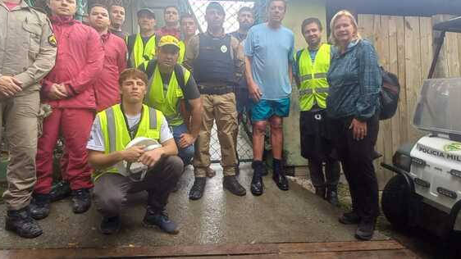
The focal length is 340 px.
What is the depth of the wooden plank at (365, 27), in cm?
473.8
